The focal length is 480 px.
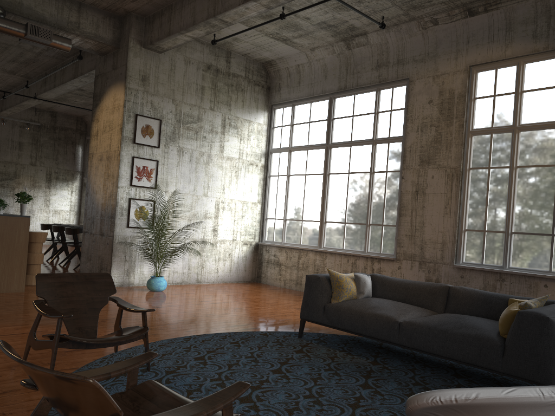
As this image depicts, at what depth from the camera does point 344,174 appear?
10015mm

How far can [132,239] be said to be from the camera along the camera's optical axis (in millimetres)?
9434

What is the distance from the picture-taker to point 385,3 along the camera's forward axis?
8.06 metres

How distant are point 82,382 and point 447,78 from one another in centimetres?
821

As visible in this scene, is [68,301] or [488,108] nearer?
[68,301]

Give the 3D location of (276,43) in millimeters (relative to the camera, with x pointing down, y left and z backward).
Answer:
(-3821, 29, -10199)

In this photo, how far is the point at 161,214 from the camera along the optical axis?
9.00 meters

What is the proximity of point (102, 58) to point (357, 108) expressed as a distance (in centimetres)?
541

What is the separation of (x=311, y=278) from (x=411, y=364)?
5.01 ft

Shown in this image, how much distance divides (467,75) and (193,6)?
4788 mm

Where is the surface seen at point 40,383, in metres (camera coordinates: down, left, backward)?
(0.66, 0.98, -1.99)

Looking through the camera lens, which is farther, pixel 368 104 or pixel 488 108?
pixel 368 104

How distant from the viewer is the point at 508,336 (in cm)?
425

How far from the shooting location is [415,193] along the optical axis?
28.6ft

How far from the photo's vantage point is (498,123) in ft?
25.6

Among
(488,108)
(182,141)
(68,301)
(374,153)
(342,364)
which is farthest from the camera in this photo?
(182,141)

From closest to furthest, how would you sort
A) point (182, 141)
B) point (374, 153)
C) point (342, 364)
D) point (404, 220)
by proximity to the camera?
point (342, 364) < point (404, 220) < point (374, 153) < point (182, 141)

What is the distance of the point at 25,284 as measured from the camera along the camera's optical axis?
339 inches

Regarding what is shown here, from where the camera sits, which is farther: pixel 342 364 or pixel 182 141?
pixel 182 141

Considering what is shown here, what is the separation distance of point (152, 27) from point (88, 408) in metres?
8.70

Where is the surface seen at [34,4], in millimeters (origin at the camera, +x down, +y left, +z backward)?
(-3819, 4218, -8355)

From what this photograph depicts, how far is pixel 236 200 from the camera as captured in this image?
440 inches

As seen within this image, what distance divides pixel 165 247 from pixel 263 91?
15.8 ft
